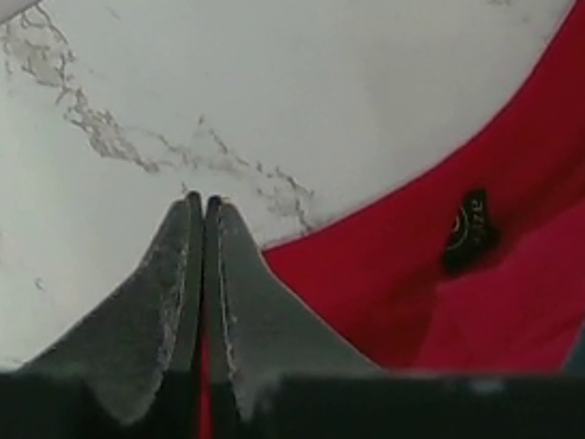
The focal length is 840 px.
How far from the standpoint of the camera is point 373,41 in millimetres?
231

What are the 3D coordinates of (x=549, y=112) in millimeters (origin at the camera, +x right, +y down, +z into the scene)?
(65, -28, 218)

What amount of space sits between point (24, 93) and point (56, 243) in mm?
47

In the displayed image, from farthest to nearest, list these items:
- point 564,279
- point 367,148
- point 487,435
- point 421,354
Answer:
point 367,148 > point 421,354 > point 564,279 > point 487,435

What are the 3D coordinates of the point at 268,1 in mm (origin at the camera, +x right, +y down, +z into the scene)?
(-7, -63, 237)

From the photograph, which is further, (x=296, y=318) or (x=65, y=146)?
(x=65, y=146)

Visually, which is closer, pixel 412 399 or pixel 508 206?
pixel 412 399

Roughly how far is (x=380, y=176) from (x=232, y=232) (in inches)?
4.26

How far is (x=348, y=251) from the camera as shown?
0.23 meters

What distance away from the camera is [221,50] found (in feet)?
0.78

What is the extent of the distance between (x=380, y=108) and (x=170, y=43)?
64 millimetres

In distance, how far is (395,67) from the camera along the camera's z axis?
0.23 metres

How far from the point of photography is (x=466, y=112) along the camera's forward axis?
0.744 ft

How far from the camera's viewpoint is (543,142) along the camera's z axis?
8.56 inches

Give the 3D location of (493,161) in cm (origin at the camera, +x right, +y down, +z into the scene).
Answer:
(5.1, -1.5, 21.9)

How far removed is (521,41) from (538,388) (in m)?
0.20

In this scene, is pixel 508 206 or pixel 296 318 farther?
pixel 508 206

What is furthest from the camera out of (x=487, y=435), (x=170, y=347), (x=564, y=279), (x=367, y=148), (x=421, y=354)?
(x=367, y=148)

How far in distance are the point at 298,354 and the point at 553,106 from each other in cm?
15.4

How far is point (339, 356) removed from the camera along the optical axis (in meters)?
0.09

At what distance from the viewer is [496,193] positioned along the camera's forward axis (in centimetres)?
21.8

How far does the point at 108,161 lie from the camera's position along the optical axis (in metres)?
0.24
